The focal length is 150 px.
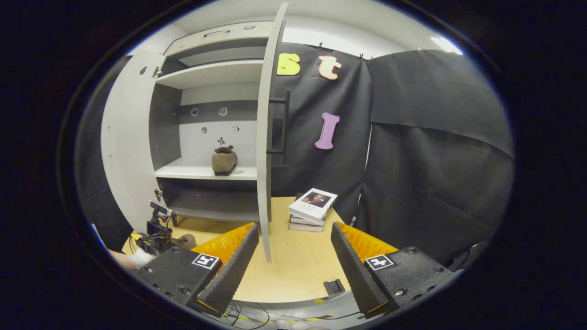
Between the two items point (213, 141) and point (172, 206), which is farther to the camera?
point (213, 141)

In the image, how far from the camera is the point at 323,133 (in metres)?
1.01

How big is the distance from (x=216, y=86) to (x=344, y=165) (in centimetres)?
107.3

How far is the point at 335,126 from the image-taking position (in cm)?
100.3

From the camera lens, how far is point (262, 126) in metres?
0.20

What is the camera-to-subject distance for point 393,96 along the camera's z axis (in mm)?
727

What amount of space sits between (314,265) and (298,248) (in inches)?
4.57

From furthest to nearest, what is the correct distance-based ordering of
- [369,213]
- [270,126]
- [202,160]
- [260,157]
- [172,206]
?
[369,213]
[202,160]
[172,206]
[270,126]
[260,157]

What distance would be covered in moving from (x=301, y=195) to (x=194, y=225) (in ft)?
2.13

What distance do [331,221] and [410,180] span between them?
1.949ft

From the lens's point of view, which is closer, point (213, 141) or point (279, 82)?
point (213, 141)

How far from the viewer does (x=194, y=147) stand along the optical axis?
0.66 meters

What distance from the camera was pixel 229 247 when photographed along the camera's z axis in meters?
0.09

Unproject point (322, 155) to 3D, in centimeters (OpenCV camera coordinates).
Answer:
(20.9, -11.2, 107.0)

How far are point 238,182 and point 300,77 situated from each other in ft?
3.03

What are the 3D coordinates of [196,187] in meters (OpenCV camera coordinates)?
(-0.576, 0.129, 0.713)

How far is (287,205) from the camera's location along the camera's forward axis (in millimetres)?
874

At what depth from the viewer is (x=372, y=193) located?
1.06 metres

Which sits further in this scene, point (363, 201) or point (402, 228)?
point (363, 201)

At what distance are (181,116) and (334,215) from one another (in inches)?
42.38

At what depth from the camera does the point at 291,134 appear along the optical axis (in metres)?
1.00

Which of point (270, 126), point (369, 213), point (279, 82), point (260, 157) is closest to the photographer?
point (260, 157)

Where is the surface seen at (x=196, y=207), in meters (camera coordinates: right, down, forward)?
(-0.443, 0.202, 0.538)
